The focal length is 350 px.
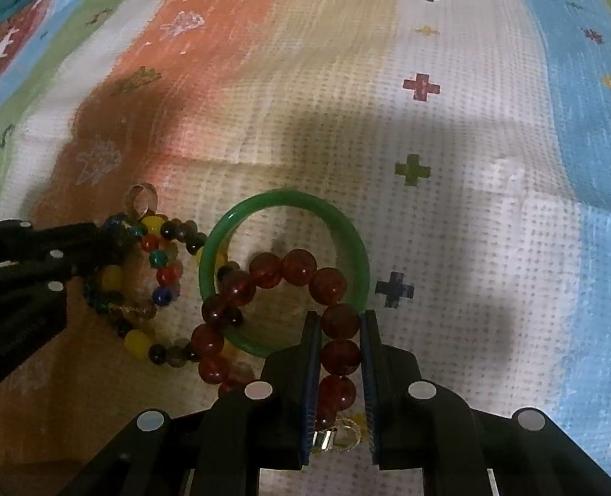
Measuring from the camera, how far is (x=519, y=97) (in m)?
0.162

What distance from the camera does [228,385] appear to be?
0.126 metres

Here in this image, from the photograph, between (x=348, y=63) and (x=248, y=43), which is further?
(x=248, y=43)

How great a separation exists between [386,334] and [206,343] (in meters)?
0.072

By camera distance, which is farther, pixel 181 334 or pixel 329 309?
pixel 181 334

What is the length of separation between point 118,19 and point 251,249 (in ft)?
0.944

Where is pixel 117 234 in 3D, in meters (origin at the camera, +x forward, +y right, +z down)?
(0.163, -0.097, -0.006)

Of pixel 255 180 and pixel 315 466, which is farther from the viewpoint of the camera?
pixel 255 180

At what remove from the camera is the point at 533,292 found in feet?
0.421

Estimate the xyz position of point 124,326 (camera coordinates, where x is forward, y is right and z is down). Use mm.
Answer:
(153, -89, 38)

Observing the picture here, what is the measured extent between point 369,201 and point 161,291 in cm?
10.4

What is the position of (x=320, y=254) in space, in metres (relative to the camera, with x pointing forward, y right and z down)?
(0.154, 0.007, 0.003)

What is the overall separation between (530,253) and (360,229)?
3.08 inches

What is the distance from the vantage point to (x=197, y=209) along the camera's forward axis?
0.170 m

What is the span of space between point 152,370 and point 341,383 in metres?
0.091

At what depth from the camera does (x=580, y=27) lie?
17.9 cm

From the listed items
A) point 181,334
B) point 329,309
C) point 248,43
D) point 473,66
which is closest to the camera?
point 329,309

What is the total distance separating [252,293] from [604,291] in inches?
6.28

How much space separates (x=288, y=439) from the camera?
68 mm

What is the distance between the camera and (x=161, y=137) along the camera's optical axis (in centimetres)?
19.0

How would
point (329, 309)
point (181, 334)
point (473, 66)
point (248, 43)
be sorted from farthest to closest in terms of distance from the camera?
point (248, 43)
point (473, 66)
point (181, 334)
point (329, 309)

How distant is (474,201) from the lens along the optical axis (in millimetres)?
145

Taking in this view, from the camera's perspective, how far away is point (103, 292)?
15.9 cm
